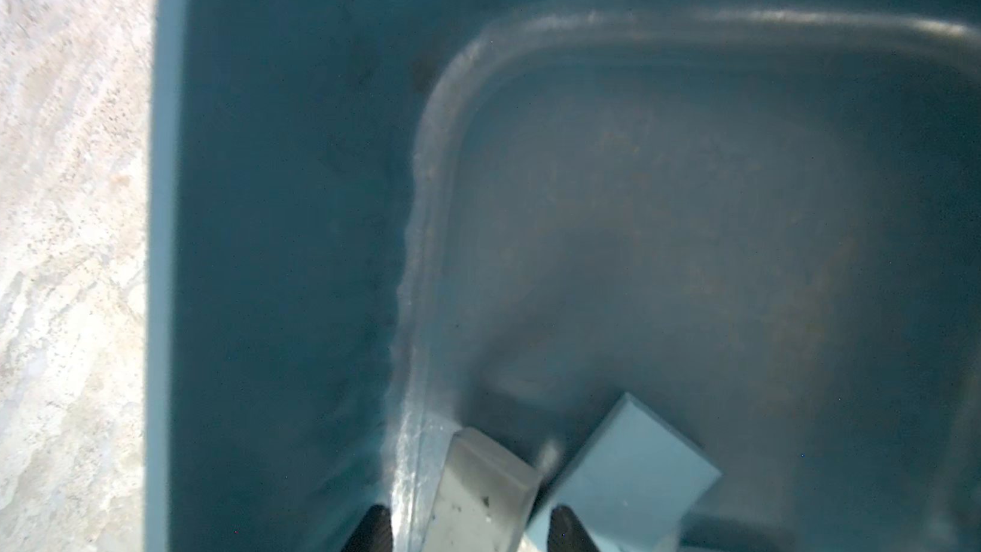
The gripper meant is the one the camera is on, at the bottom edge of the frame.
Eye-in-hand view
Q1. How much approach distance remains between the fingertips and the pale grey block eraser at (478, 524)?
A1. 0.9 cm

